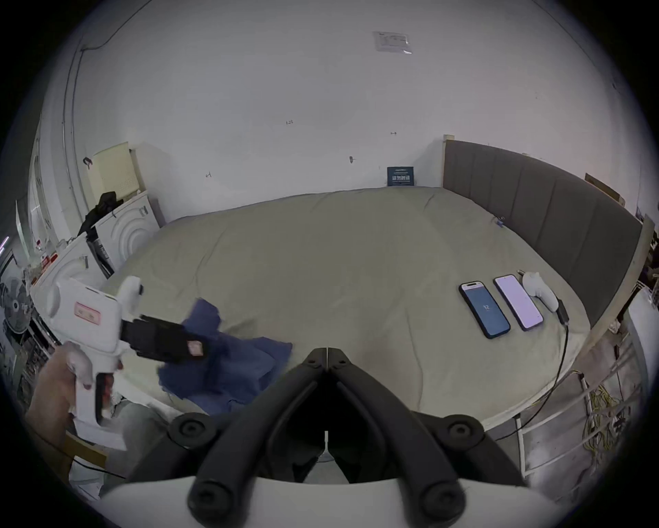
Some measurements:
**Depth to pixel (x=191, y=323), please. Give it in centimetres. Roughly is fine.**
23 cm

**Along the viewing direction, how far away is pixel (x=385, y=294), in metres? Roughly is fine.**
0.41 m

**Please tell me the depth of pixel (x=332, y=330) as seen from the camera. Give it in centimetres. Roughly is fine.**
36 cm

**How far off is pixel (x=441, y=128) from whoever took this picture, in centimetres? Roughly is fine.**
91 cm

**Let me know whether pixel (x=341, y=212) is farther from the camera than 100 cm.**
No

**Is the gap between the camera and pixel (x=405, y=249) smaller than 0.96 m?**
Yes

